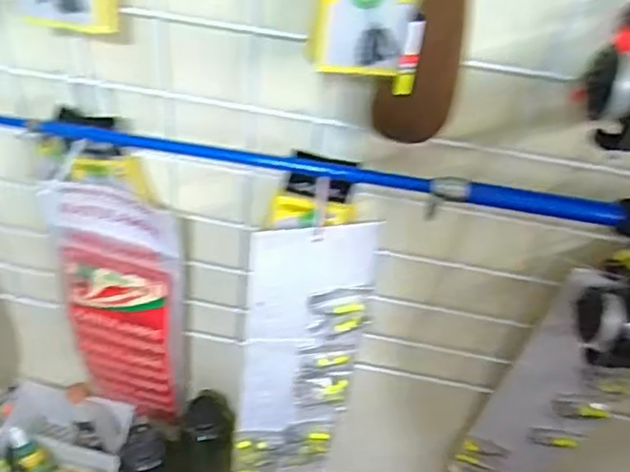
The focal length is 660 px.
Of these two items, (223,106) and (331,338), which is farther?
(331,338)

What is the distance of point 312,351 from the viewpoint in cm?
57.8

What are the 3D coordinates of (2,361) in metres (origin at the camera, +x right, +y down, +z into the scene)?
(-0.385, 0.153, 0.776)

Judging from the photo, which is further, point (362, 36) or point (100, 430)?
point (100, 430)

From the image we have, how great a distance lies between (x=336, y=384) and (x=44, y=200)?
0.31m

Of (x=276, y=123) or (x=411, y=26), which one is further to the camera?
(x=276, y=123)

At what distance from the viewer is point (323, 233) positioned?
1.592 feet

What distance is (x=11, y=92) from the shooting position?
463 mm

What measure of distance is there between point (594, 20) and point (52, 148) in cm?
35.5

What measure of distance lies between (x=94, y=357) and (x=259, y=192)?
0.939 feet

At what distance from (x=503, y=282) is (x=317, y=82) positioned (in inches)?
9.08

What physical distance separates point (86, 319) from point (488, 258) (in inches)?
14.37

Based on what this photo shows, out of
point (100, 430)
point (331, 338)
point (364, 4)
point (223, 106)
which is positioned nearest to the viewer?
point (364, 4)

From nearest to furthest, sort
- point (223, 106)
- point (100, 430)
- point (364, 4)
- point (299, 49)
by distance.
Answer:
point (364, 4) → point (299, 49) → point (223, 106) → point (100, 430)

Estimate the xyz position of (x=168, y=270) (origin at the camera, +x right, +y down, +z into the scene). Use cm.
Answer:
(-12.5, 2.9, 55.0)

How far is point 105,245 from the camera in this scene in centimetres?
54.6

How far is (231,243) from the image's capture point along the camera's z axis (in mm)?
562

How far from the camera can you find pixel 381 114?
1.387 feet

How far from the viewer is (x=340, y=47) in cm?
37.1

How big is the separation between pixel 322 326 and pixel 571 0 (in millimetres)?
305

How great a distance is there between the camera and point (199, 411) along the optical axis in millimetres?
736

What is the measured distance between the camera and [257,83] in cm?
43.6

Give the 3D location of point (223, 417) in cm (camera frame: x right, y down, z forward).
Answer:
(-10.6, 20.8, 74.2)
